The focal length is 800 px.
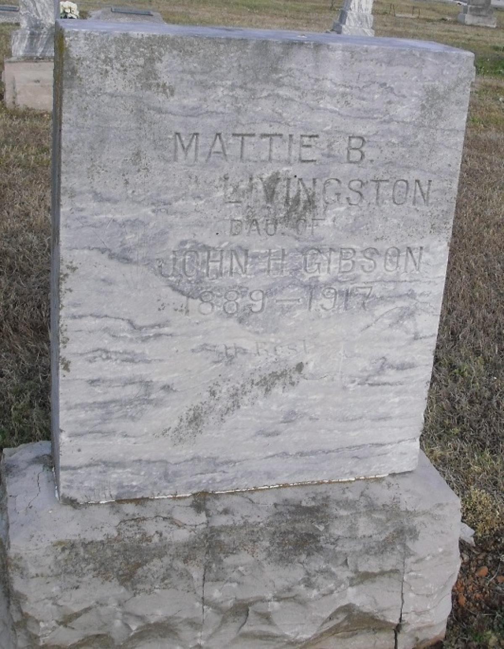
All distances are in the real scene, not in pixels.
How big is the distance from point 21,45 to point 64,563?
24.4ft

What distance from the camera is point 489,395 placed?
3.62 metres

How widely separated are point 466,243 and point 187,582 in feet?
12.3

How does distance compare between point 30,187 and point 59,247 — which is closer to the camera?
point 59,247

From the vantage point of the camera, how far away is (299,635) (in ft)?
7.54

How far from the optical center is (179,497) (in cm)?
226

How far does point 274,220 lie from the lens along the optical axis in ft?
6.65

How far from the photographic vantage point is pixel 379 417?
234 centimetres

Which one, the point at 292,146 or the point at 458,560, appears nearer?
the point at 292,146

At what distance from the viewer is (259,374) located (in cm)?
219

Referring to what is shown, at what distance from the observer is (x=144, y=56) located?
179 cm

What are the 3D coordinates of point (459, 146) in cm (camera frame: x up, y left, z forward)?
(47, -55, 210)

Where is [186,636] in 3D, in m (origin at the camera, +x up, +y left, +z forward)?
(-0.87, 0.18, 2.22)

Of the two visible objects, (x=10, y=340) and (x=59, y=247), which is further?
(x=10, y=340)

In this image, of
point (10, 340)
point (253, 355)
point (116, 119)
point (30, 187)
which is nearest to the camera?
point (116, 119)

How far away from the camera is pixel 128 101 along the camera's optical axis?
5.92 feet

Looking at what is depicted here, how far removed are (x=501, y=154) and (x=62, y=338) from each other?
7069mm

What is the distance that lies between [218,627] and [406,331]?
38.9 inches

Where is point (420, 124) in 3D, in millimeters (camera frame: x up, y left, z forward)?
(509, -430, 2031)

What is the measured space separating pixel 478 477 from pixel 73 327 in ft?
6.06

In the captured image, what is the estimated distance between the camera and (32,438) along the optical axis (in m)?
3.17

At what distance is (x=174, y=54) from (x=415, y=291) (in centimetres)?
92

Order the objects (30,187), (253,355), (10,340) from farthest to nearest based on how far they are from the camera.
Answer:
(30,187) > (10,340) > (253,355)
